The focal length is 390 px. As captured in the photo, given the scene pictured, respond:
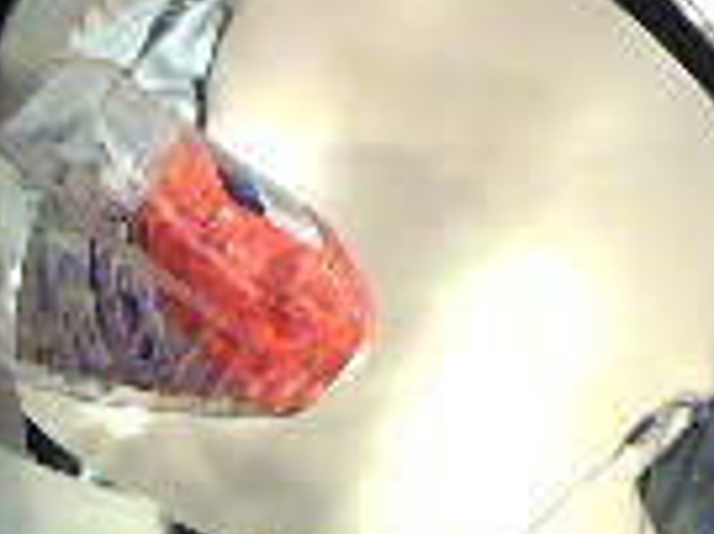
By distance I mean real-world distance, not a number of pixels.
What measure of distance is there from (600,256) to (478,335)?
0.22 meters

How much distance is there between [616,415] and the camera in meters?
0.48

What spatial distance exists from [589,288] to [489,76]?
0.33m

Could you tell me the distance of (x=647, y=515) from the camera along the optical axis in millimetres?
467

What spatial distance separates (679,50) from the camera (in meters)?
1.43

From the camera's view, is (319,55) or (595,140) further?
(595,140)

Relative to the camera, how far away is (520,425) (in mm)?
458

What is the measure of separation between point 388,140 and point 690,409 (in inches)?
24.93

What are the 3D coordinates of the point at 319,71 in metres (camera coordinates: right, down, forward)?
(-0.057, -0.214, 0.453)

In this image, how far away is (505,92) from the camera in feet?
1.59

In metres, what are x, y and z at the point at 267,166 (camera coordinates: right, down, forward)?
(-0.098, -0.099, 0.441)

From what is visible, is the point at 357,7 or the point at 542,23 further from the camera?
the point at 542,23

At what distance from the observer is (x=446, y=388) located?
1.482ft

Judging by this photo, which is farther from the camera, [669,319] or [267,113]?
[669,319]

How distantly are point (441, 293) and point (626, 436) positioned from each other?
0.35m

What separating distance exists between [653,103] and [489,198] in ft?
1.32

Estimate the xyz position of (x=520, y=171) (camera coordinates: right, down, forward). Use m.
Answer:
(0.203, -0.123, 0.480)

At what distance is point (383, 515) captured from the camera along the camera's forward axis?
433 mm

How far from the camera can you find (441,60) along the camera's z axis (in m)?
0.47

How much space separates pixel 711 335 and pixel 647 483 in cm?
29.3

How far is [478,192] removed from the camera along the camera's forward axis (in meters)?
0.47
